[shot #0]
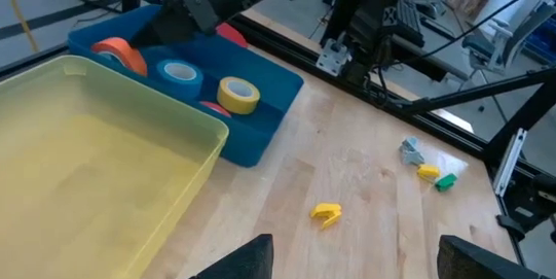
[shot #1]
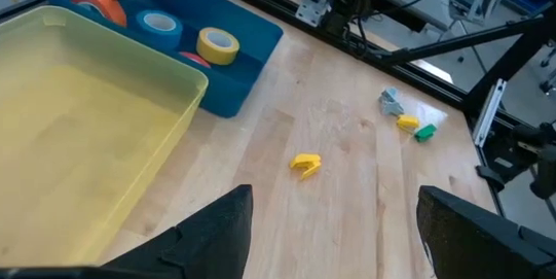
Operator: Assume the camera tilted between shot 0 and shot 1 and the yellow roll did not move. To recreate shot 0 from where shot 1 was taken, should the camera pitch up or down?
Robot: up
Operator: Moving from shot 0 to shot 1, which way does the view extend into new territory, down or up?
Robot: down
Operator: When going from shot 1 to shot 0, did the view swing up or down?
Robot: up
